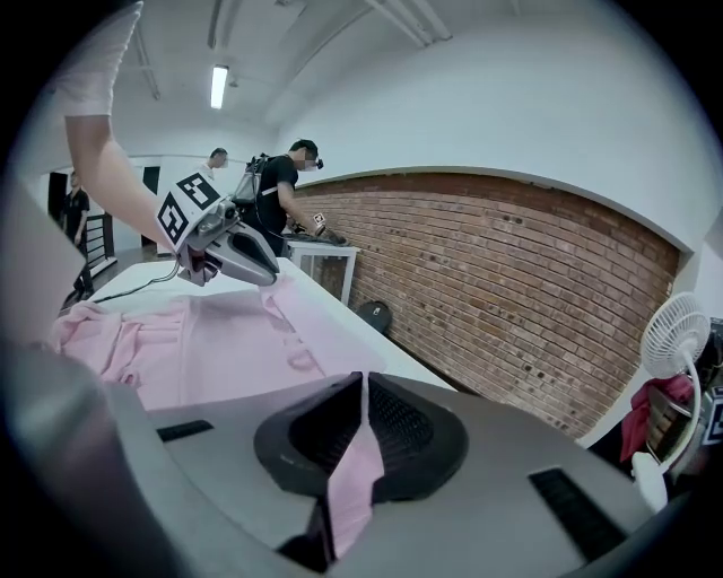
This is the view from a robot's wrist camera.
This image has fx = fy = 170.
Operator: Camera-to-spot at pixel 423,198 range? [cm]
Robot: 111.4 cm from the camera.
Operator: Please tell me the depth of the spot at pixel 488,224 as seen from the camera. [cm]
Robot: Roughly 84.8 cm from the viewpoint.
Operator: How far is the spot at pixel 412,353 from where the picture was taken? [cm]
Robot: It's about 133.2 cm away.
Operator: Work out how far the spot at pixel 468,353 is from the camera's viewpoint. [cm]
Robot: That's 101.6 cm.
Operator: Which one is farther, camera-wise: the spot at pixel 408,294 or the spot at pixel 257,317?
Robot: The spot at pixel 408,294 is further.
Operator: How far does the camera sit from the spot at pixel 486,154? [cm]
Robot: It's about 67.7 cm away.
